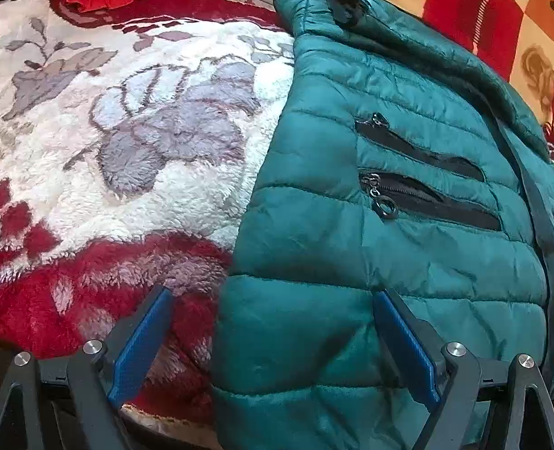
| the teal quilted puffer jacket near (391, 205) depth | 13.4 centimetres. |
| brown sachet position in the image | Not visible. |
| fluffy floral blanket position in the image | (97, 142) |
